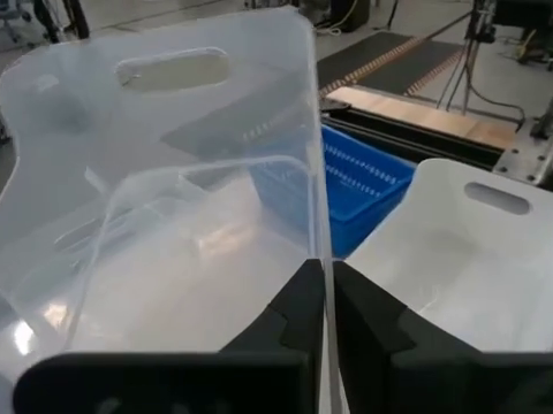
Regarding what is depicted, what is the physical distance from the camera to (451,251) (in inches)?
14.18

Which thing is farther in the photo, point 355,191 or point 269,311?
point 355,191

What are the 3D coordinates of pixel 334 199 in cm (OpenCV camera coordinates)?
(6.9, -0.9, 43.5)

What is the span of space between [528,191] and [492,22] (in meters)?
0.675

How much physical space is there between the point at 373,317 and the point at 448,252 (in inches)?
12.92

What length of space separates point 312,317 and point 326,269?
30 mm

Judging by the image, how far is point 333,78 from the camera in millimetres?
2981

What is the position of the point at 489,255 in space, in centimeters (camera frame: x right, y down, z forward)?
(20.5, 4.7, 34.9)

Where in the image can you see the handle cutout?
[175, 69]

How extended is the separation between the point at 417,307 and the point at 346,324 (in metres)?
0.262

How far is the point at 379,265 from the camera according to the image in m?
0.341

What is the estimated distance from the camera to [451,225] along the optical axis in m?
0.369

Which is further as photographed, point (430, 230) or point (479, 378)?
point (430, 230)

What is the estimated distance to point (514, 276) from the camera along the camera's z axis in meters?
0.330

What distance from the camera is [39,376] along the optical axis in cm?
3.5

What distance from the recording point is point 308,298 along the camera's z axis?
0.255 ft

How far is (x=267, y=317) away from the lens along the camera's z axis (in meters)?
0.069

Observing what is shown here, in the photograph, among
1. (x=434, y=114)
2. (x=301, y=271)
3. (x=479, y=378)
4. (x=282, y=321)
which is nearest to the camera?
(x=479, y=378)
